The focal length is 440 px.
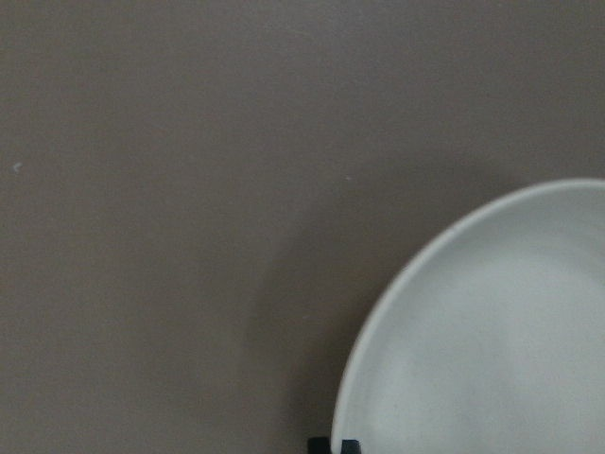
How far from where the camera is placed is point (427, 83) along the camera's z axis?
0.19 metres

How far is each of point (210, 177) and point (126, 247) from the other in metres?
0.04

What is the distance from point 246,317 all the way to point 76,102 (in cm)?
9.3

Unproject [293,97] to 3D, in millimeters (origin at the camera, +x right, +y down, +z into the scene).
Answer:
(-4, -51, 170)

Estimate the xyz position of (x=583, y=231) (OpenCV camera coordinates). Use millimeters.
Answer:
(119, 1, 185)

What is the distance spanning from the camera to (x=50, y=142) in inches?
5.59

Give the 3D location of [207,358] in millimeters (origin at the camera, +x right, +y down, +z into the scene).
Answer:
(-34, 46, 158)

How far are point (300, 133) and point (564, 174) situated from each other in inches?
5.44

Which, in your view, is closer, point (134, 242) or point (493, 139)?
point (134, 242)

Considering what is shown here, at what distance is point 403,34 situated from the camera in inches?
7.33

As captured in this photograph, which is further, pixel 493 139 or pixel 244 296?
pixel 493 139

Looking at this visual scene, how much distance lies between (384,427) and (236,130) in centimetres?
12.6

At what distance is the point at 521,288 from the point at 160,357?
0.482 feet

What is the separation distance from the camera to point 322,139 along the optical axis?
0.569 feet

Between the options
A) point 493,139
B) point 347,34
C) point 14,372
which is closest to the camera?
point 14,372

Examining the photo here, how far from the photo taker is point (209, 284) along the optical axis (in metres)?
0.16

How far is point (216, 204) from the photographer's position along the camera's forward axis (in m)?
0.16

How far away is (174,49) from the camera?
0.15 m

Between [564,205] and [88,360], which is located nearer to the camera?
[88,360]

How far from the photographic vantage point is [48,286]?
0.14 metres

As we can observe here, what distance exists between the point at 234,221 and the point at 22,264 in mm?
69

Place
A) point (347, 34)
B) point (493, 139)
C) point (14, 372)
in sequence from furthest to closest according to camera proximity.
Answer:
1. point (493, 139)
2. point (347, 34)
3. point (14, 372)

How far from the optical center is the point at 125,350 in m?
0.15
